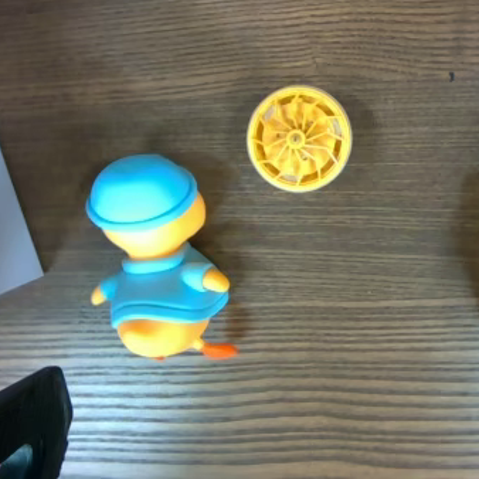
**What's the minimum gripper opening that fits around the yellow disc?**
roughly 5.0 cm

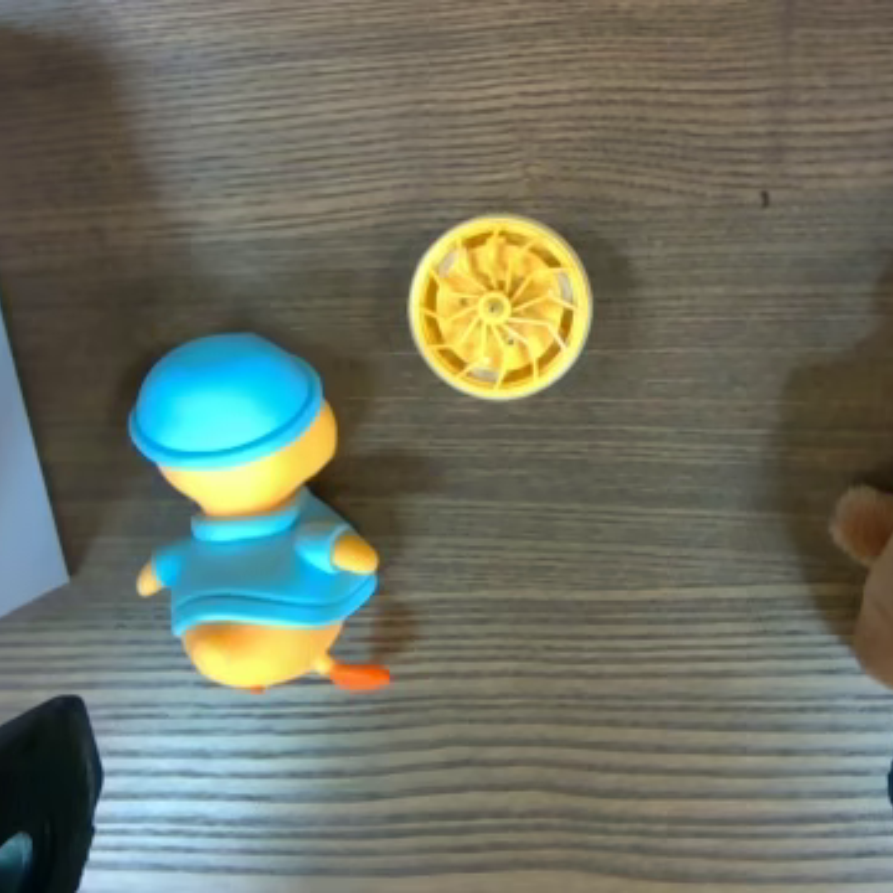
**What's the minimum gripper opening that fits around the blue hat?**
roughly 5.0 cm

